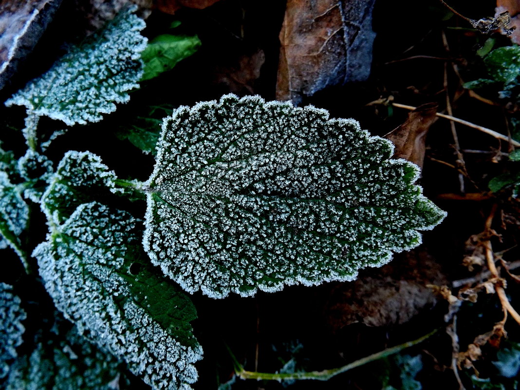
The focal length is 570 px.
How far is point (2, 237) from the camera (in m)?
0.11
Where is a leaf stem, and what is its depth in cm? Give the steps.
Location: (330, 371)
Opposite edges: (240, 377), (436, 330)
Size in the image = sqrt((436 - 240)^2 + (377 - 330)^2) = 202 px
True size ≈ 4.1 cm
Depth = focal length * true size / size in the image = 570 * 4.1 / 202 = 11.6 cm
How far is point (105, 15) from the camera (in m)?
0.12
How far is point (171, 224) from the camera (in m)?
0.10
